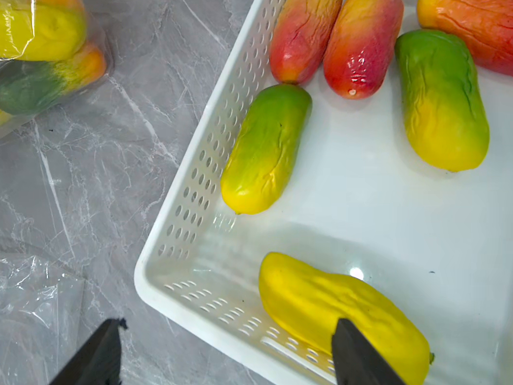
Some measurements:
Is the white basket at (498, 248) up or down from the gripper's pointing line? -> down
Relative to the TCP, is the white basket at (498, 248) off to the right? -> yes
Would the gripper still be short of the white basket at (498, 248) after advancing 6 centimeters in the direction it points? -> yes
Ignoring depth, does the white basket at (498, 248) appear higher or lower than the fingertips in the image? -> higher
